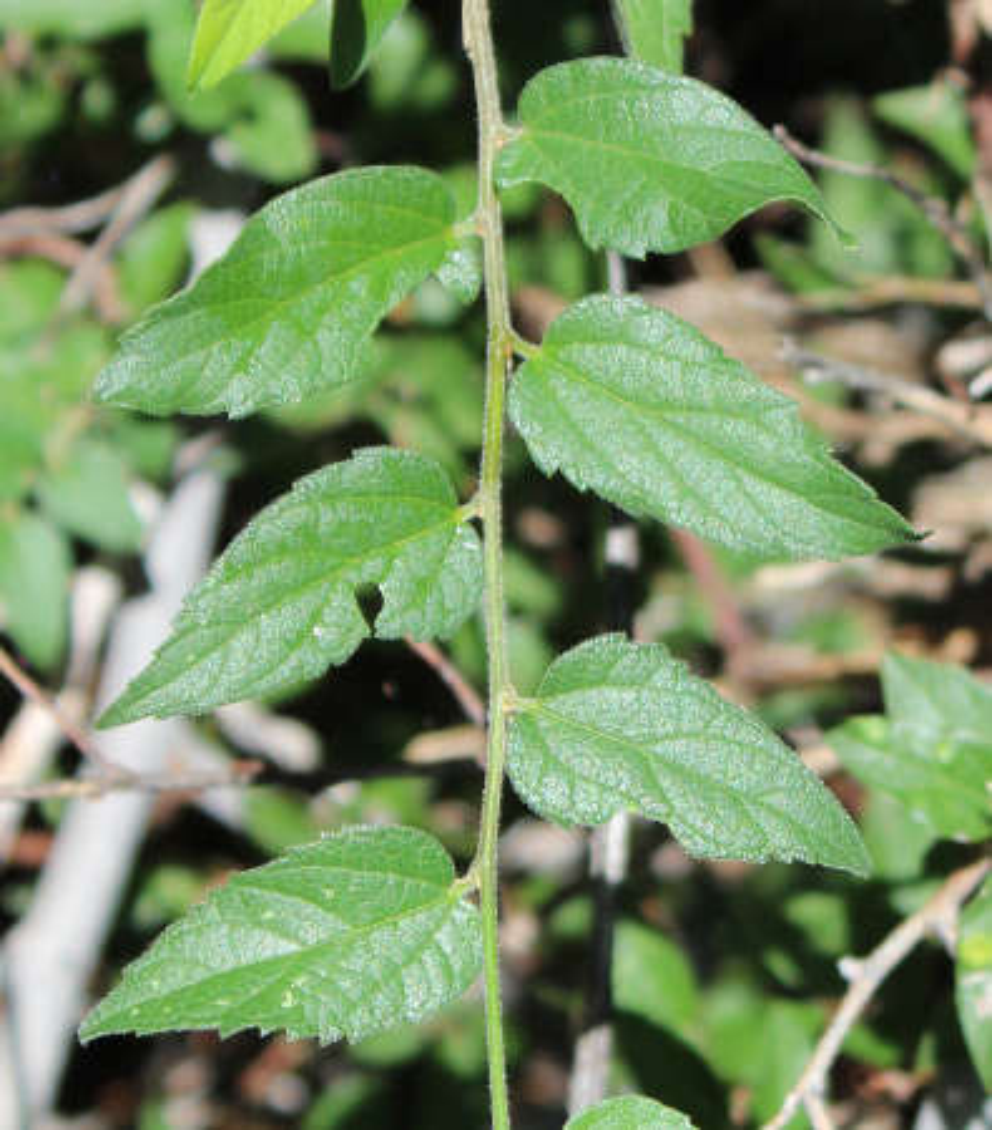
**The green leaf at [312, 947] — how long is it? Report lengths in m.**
about 0.05 m

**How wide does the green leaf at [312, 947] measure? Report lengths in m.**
about 0.02 m

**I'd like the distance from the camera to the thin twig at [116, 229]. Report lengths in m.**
about 0.45 m

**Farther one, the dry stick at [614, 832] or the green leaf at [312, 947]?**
the dry stick

